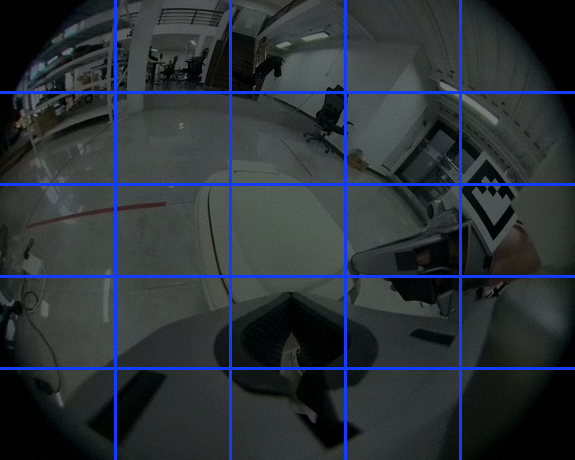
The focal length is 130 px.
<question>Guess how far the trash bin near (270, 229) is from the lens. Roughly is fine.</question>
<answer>15 centimeters</answer>
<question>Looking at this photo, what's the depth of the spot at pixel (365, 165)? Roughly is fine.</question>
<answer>237 centimeters</answer>
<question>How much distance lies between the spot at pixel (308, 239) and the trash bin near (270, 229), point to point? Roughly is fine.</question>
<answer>5 centimeters</answer>
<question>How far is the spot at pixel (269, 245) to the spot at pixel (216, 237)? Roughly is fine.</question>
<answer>6 centimeters</answer>
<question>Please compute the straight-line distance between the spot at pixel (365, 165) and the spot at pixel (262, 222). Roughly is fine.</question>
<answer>302 centimeters</answer>
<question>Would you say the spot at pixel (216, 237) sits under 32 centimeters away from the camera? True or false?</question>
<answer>True</answer>
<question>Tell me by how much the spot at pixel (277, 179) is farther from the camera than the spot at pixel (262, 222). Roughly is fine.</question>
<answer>9 centimeters</answer>
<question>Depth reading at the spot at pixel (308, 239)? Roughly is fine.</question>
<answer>17 centimeters</answer>
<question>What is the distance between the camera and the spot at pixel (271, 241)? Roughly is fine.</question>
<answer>15 centimeters</answer>
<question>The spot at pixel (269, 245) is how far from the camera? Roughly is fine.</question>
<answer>14 centimeters</answer>
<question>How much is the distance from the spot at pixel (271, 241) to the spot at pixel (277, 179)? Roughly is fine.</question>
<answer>14 centimeters</answer>
